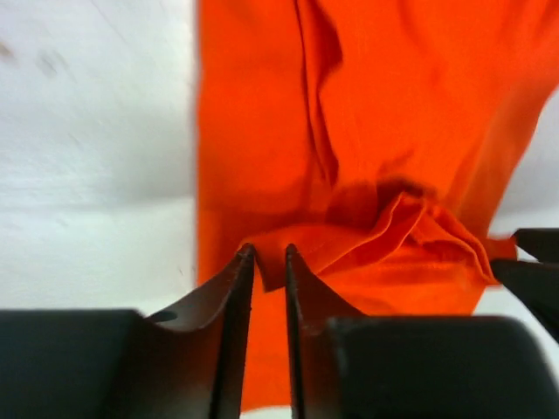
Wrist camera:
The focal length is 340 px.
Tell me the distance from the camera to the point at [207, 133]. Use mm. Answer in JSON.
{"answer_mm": 164}
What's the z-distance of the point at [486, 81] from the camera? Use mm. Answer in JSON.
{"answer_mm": 196}
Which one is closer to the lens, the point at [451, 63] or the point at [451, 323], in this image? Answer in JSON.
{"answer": "point at [451, 323]"}
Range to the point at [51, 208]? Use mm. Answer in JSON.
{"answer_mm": 155}
